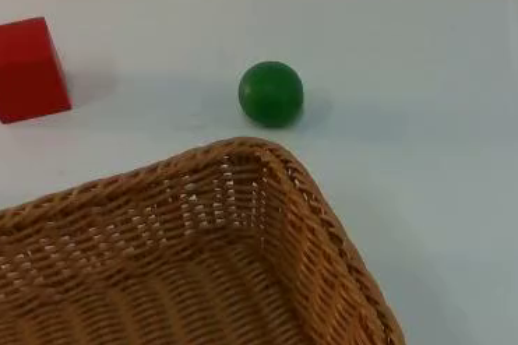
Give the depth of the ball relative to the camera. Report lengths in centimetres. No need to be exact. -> Approximately 57cm.
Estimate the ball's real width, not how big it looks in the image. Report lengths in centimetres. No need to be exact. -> Approximately 4cm.
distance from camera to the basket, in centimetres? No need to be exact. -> Approximately 42cm.
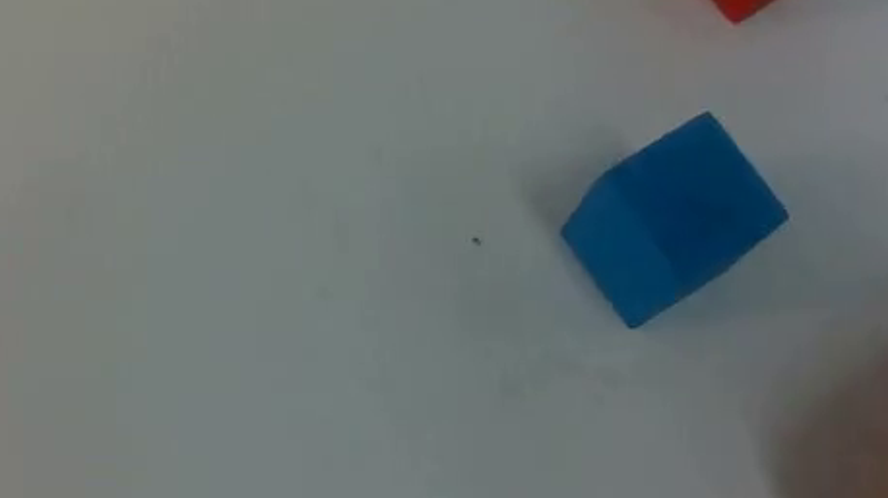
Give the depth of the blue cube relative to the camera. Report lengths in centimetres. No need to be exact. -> Approximately 42cm.
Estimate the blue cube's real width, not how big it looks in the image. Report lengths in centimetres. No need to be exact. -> Approximately 7cm.
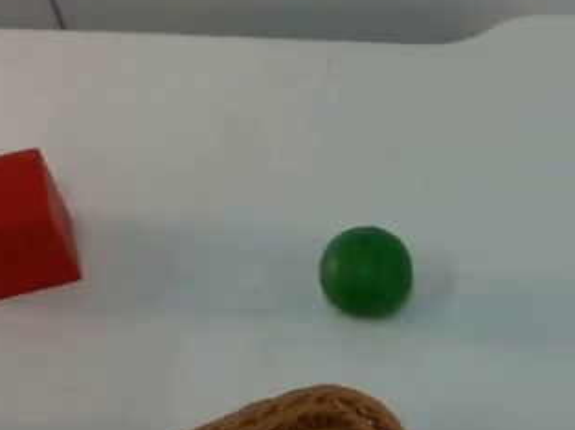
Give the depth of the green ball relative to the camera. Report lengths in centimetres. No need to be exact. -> Approximately 52cm.
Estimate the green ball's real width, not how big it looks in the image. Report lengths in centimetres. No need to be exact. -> Approximately 4cm.
